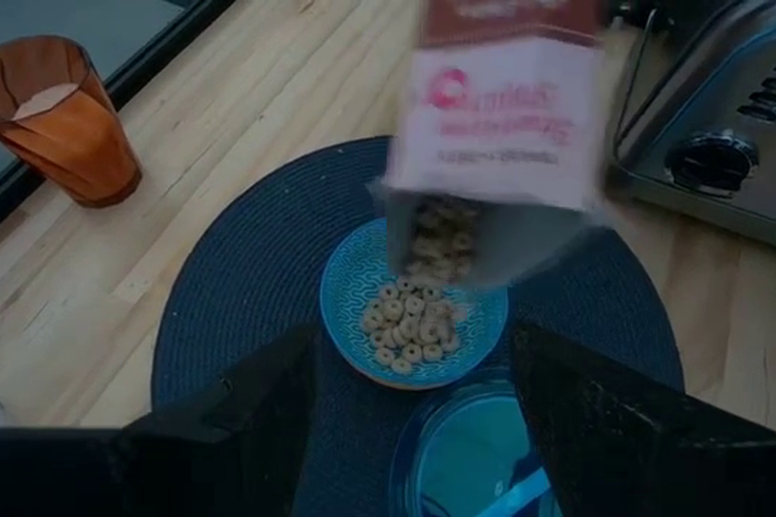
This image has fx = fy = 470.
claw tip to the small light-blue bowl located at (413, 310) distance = 18.5 centimeters.
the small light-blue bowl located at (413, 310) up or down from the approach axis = Down.
